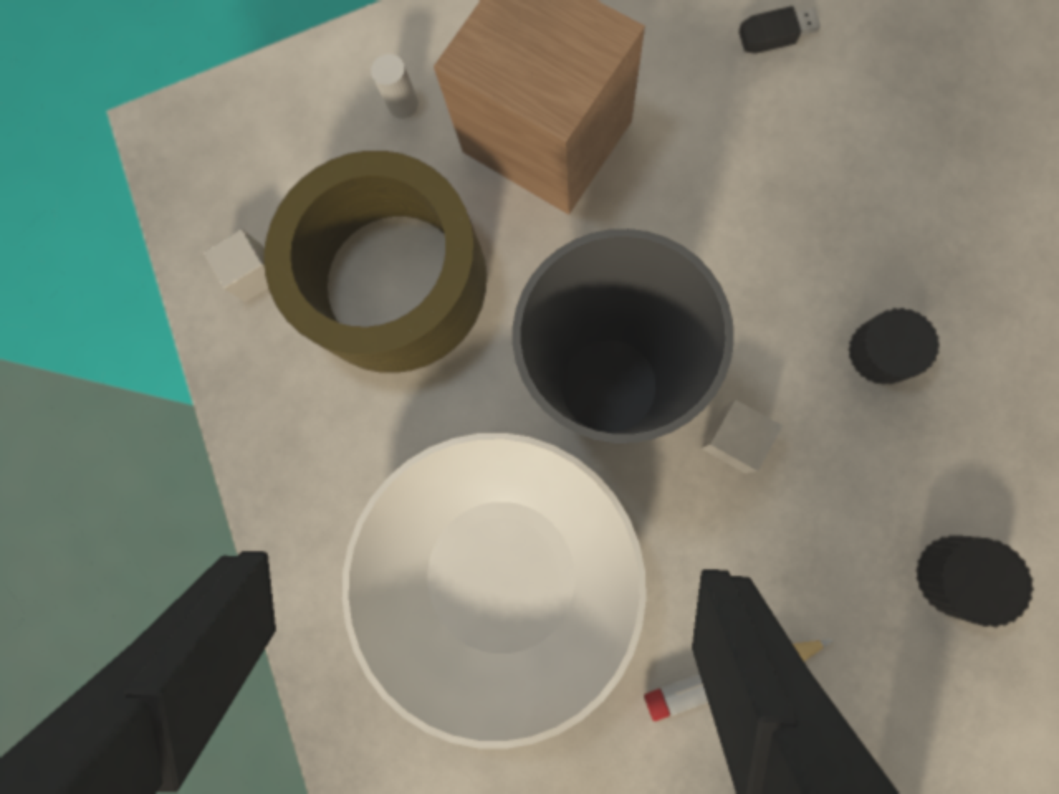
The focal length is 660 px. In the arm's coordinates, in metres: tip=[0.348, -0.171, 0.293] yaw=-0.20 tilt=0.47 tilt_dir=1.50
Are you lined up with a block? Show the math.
Block: at (541, 90)
Going straight down, the gripper lands at: (543, 536)
Offset right in the picture ≈ -0.004 m
Offset up in the picture ≈ 0.198 m
Picture right, in the arm's axes = (cos(yaw), sin(yaw)) = (cos(-0.20), sin(-0.20)) = (0.980, -0.199)
Picture up, in the arm's axes = (-sin(yaw), cos(yaw)) = (0.199, 0.980)
Move = offset right × picture right + offset up × picture up = -0.004 × (0.980, -0.199) + 0.198 × (0.199, 0.980) = (0.035, 0.195) m
New position = tip + move = (0.348, -0.171) + (0.035, 0.195) = (0.383, 0.024) m
Length of the move = √(0.035² + 0.195²) = 0.198 m
Lined up (within 0.02 m)? 0.198 ≥ 0.02, so no
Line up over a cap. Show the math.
Cap: at (894, 346)
Going straight down, the gripper lands at: (543, 536)
Offset right in the picture ≈ 0.167 m
Offset up in the picture ≈ 0.099 m
Picture right, in the arm's axes = (cos(yaw), sin(yaw)) = (cos(-0.20), sin(-0.20)) = (0.980, -0.199)
Picture up, in the arm's axes = (-sin(yaw), cos(yaw)) = (0.199, 0.980)
Move = offset right × picture right + offset up × picture up = 0.167 × (0.980, -0.199) + 0.099 × (0.199, 0.980) = (0.183, 0.064) m
New position = tip + move = (0.348, -0.171) + (0.183, 0.064) = (0.531, -0.107) m
Length of the move = √(0.183² + 0.064²) = 0.194 m
Already lined up (within 0.02 m)? 0.194 ≥ 0.02, so no
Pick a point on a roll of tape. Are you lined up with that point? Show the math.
Roll of tape: at (341, 214)
Going straight down, the gripper lands at: (543, 536)
Offset right in the picture ≈ -0.111 m
Offset up in the picture ≈ 0.162 m
Picture right, in the arm's axes = (cos(yaw), sin(yaw)) = (cos(-0.20), sin(-0.20)) = (0.980, -0.199)
Picture up, in the arm's axes = (-sin(yaw), cos(yaw)) = (0.199, 0.980)
Move = offset right × picture right + offset up × picture up = -0.111 × (0.980, -0.199) + 0.162 × (0.199, 0.980) = (-0.077, 0.181) m
New position = tip + move = (0.348, -0.171) + (-0.077, 0.181) = (0.271, 0.010) m
Length of the move = √((-0.077)² + 0.181²) = 0.197 m
Lined up (within 0.02 m)? 0.197 ≥ 0.02, so no
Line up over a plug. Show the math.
Plug: at (776, 28)
Going straight down, the gripper lands at: (543, 536)
Offset right in the picture ≈ 0.116 m
Offset up in the picture ≈ 0.277 m
Picture right, in the arm's axes = (cos(yaw), sin(yaw)) = (cos(-0.20), sin(-0.20)) = (0.980, -0.199)
Picture up, in the arm's axes = (-sin(yaw), cos(yaw)) = (0.199, 0.980)
Move = offset right × picture right + offset up × picture up = 0.116 × (0.980, -0.199) + 0.277 × (0.199, 0.980) = (0.169, 0.248) m
New position = tip + move = (0.348, -0.171) + (0.169, 0.248) = (0.517, 0.077) m
Length of the move = √(0.169² + 0.248²) = 0.300 m
Already lined up (within 0.02 m)? 0.300 ≥ 0.02, so no
